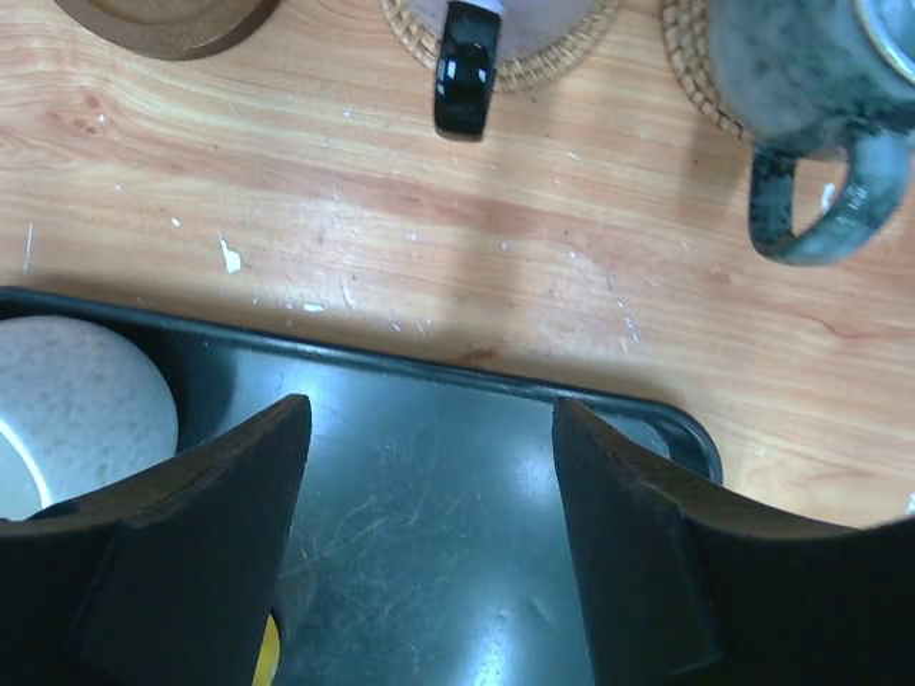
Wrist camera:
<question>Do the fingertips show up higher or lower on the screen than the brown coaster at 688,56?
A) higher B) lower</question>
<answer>B</answer>
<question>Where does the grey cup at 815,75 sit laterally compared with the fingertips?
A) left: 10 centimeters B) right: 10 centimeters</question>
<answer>B</answer>
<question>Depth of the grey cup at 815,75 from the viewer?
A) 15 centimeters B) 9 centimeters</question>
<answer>A</answer>
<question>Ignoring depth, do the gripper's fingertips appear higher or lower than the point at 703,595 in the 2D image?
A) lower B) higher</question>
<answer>B</answer>
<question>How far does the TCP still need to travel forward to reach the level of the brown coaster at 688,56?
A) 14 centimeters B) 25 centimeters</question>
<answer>A</answer>
